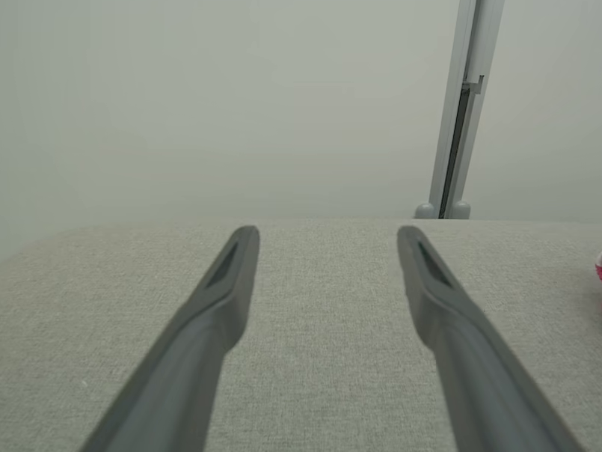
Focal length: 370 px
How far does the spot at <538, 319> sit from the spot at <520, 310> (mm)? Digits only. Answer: 14
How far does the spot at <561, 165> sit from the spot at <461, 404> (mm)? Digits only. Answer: 855
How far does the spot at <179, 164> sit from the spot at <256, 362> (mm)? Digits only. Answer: 582
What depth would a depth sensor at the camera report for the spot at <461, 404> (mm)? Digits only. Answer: 63
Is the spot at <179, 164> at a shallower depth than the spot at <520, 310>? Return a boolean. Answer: false
